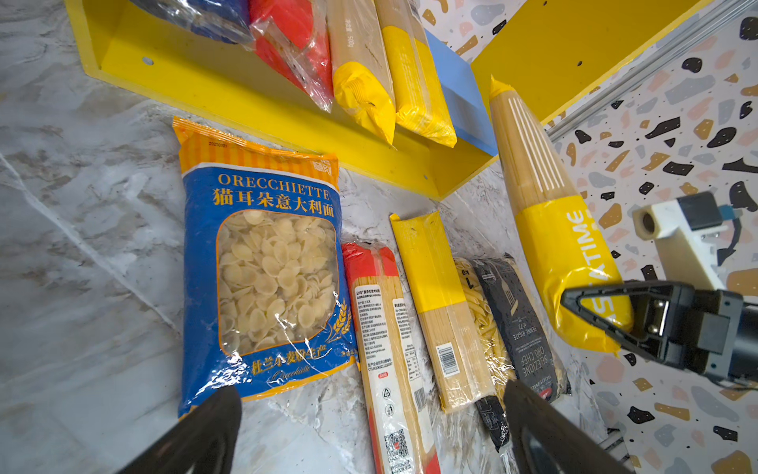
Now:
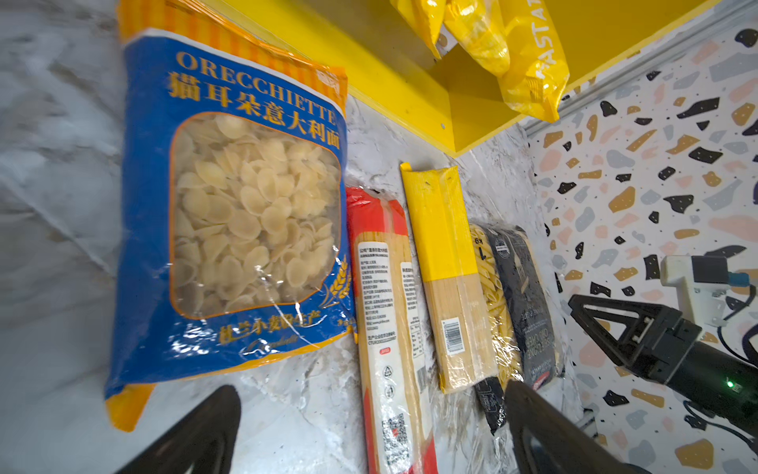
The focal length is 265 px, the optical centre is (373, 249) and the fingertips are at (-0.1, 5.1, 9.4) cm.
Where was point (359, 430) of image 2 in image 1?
[368, 447]
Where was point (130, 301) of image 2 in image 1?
[192, 347]
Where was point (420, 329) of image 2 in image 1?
[416, 355]
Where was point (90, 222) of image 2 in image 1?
[164, 295]
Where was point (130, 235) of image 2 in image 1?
[191, 301]
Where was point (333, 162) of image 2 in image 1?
[329, 227]
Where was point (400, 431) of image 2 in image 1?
[401, 444]
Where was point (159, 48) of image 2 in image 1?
[206, 174]
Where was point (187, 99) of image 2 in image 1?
[225, 205]
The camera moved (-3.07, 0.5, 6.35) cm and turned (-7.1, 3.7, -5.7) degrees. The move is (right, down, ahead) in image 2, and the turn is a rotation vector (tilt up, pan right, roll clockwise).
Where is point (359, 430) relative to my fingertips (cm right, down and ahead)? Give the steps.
Same point in image 1: (368, 447)
Lens distortion: small, but non-square pixels can throw off triangulation
Depth ≈ 24.5 cm
Right of the camera ≈ -1.3 cm
Down from the camera ≈ 15.6 cm
From the fingertips = (right, down, depth) − fingertips = (-1.3, 15.6, 24.5) − (-0.1, 5.1, 9.4) = (-1.2, 10.5, 15.1) cm
Between the fingers? no
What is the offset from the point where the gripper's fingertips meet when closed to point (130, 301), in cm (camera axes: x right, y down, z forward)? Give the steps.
Same point in image 1: (192, 347)
Lens distortion: small
Corrected for the turn = (192, 347) rotated by (7.1, -3.7, 5.7) degrees = (165, 296)
Parallax in x = 165 − 130 = 35 px
Pixels from centre = 165 − 373 = -208 px
Depth = (focal length × move right − pixels from centre × move ahead) ÷ parallax = (265 × (-3.07) − (-208) × 6.35) ÷ 35 = (-813.55 − (-1320.8)) ÷ 35 = 507.25 ÷ 35 = 14.5 cm
Right of the camera ≈ -13.3 cm
Down from the camera ≈ 2.6 cm
From the fingertips = (right, down, depth) − fingertips = (-13.3, 2.6, 14.5) − (-0.1, 5.1, 9.4) = (-13.2, -2.5, 5.1) cm
Between the fingers? no
